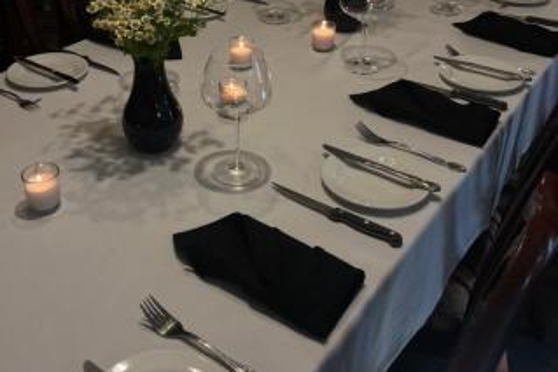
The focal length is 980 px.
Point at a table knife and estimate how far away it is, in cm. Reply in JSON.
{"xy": [343, 215], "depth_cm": 130.2}
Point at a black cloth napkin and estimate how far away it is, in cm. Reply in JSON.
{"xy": [272, 271], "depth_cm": 119.2}
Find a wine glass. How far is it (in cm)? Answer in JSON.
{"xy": [235, 103], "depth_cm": 136.8}
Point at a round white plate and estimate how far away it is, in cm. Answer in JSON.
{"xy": [369, 182], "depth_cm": 136.9}
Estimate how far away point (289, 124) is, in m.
1.54
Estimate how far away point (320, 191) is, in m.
1.37
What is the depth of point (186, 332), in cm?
112.2
